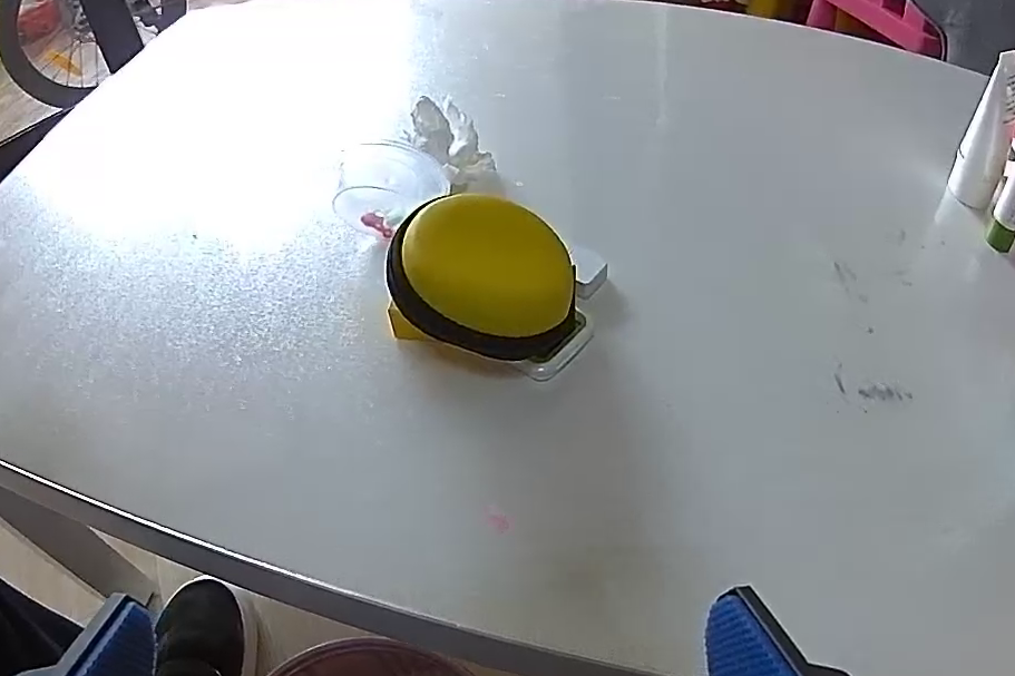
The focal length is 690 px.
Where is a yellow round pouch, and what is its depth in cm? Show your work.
Location: (478, 270)
Edges: (387, 277), (574, 277)
Apparent size = 574 - 387 = 187 px
Physical size ≈ 7.5 cm
Depth = focal length * physical size / apparent size = 690 * 7.5 / 187 = 27.7 cm
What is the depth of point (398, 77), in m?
0.455
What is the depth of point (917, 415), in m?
0.241
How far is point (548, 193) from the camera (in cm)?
35.2
